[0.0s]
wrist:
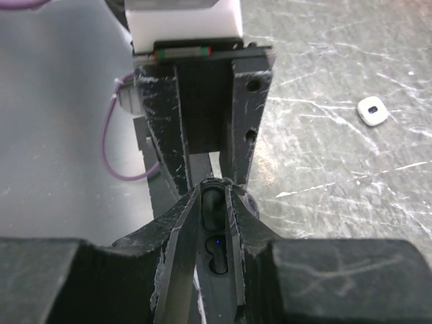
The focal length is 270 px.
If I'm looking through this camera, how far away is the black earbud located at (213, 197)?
6.5 inches.

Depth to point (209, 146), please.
7.6 inches.

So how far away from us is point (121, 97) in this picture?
20.3 inches.

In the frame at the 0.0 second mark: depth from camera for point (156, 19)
5.1 inches.

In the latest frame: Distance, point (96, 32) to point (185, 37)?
20.3 inches.

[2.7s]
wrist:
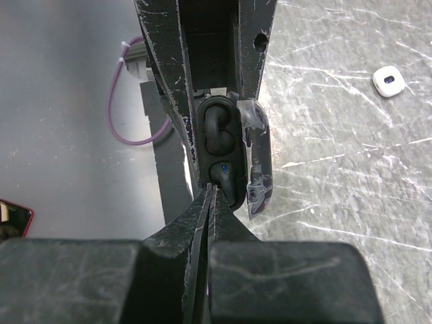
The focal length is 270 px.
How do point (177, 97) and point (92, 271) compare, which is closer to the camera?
Point (92, 271).

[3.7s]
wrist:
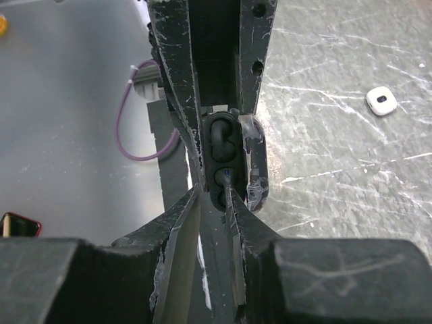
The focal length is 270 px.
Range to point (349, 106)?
20.3 inches.

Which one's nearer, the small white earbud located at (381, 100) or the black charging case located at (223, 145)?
The black charging case.

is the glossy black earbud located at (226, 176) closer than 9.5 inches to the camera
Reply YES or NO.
YES.

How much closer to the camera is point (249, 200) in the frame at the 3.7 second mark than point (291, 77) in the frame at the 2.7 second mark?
13.2 inches.

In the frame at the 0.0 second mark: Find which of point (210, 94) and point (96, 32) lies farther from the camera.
Point (96, 32).

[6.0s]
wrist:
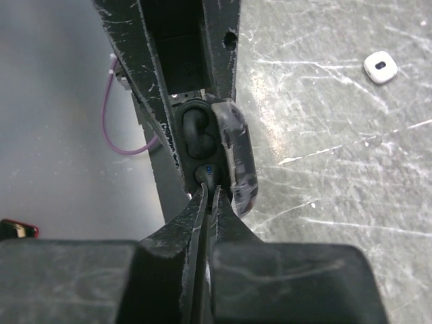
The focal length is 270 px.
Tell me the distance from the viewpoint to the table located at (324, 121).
18.5 inches.

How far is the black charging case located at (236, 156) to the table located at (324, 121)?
15.3 inches.

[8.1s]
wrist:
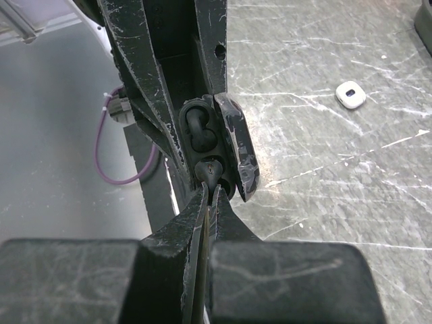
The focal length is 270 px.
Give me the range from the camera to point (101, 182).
19.8 inches.

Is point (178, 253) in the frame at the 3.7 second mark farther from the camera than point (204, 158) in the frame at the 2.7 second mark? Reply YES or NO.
NO.

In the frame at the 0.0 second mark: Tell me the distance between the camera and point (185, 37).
5.5 inches.

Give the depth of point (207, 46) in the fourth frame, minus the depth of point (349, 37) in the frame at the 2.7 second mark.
-14.5 inches.

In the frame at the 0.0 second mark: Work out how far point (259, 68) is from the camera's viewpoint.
5.4 inches.

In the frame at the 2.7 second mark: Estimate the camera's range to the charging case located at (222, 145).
5.8 inches.

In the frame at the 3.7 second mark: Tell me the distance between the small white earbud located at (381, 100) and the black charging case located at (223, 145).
18.2 inches.

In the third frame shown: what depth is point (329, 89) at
20.7 inches.

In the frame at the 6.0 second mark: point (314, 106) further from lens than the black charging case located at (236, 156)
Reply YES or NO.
YES.

